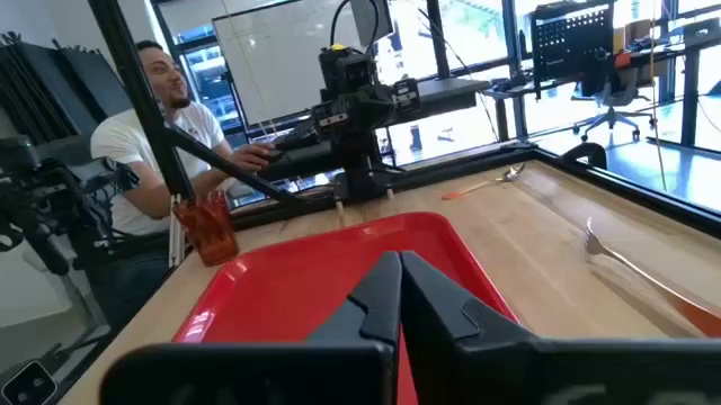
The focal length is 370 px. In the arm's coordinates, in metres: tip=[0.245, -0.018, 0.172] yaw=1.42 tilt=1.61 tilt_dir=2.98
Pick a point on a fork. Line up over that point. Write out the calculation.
Fork: at (690, 305)
Spot straight below the gripper: below the picture
Offset right in the picture ≈ 0.223 m
Offset up in the picture ≈ 0.160 m
Picture right, in the arm's axes = (cos(yaw), sin(yaw)) = (cos(1.42), sin(1.42)) = (0.150, 0.989)
Picture up, in the arm's axes = (-sin(yaw), cos(yaw)) = (-0.989, 0.150)
Move = offset right * picture right + offset up * picture up = 0.223 * (0.150, 0.989) + 0.160 * (-0.989, 0.150) = (-0.125, 0.245) m
New position = tip + move = (0.245, -0.018) + (-0.125, 0.245) = (0.120, 0.227) m
Distance to move = sqrt((-0.125)^2 + 0.245^2) = 0.275 m
Lined up already (within 0.02 m)? 0.275 >= 0.02, so no
